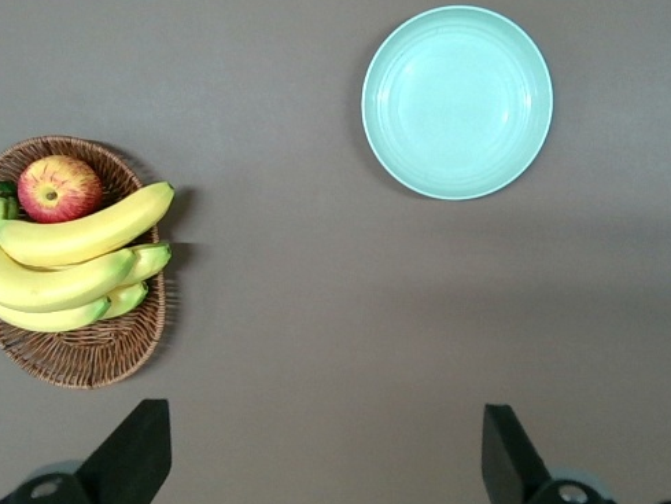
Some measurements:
The direction from the mint-green plate seen at x=458, y=83 to the brown wicker basket seen at x=102, y=353 in the image: down or up?
Down

Would you say the mint-green plate seen at x=458, y=83 is narrower than 20 inches? Yes or no?
Yes

Which horizontal direction does the mint-green plate seen at x=458, y=83 take toward the brown wicker basket seen at x=102, y=353 in this image, right or left?
Left

